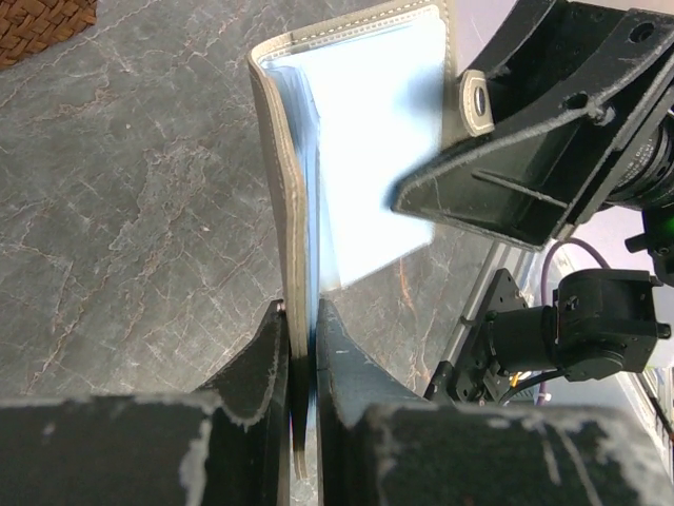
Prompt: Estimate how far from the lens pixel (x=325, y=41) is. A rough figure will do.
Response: About 14 centimeters.

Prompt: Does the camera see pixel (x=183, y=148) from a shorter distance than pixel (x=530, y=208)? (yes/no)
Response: No.

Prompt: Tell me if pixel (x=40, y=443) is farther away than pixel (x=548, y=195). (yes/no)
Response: No.

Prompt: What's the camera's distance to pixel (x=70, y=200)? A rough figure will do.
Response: About 23 centimeters.

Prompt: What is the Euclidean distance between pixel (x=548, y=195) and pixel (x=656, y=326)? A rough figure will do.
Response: About 24 centimeters.

